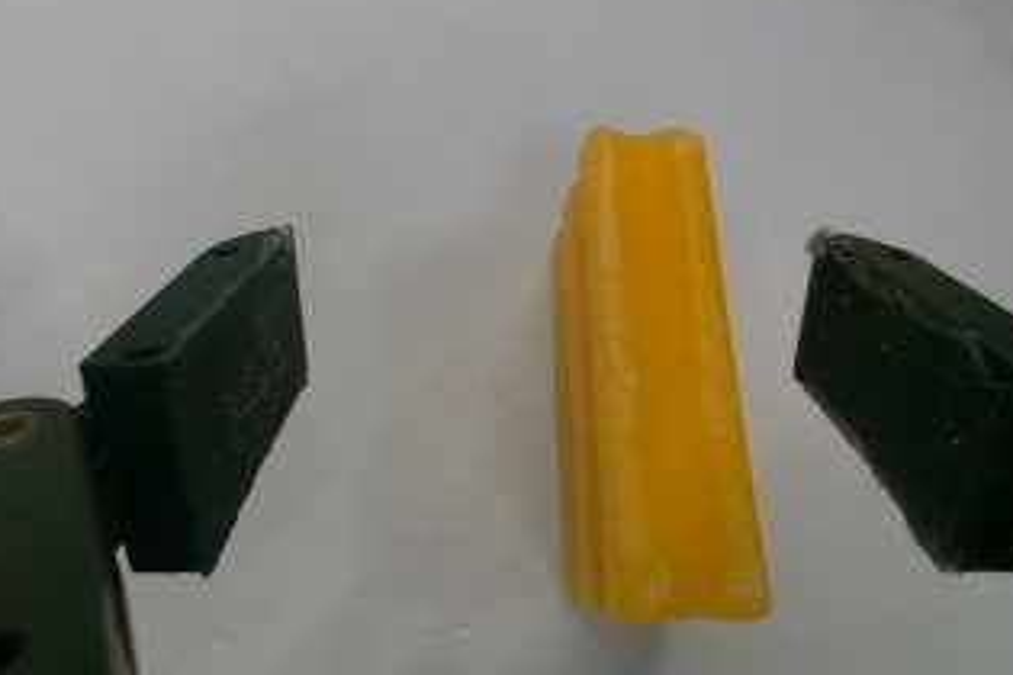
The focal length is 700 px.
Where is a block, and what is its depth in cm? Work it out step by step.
Pixel: (654, 387)
Opposite edges: (647, 134), (668, 622)
Size in the image = √((668 − 647)² + (622 − 134)²) = 488 px
Real size ≈ 10.5 cm
Distance = focal length × real size ÷ size in the image = 700 × 10.5 ÷ 488 = 15.1 cm
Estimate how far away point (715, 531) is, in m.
0.132
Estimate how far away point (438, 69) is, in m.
0.252
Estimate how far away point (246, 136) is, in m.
0.238
